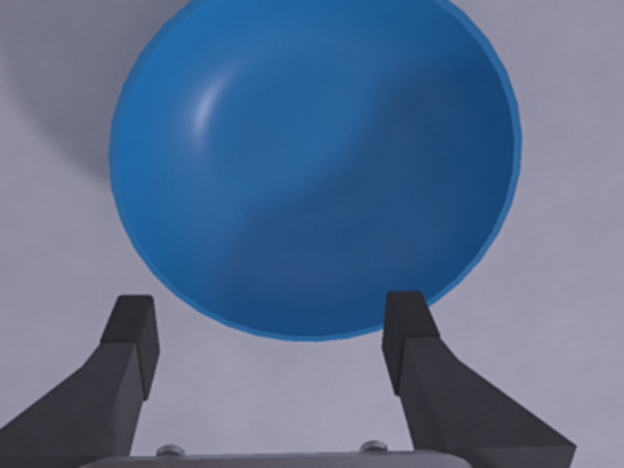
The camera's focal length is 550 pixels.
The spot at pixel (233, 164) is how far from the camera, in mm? 242 mm.
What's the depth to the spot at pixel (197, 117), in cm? 22.6 cm.
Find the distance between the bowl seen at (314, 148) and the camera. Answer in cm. 24.2 cm.
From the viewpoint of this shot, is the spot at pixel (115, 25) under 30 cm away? Yes.
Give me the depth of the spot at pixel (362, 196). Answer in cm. 25.5 cm.
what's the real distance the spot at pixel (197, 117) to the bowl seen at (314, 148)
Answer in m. 0.053 m.
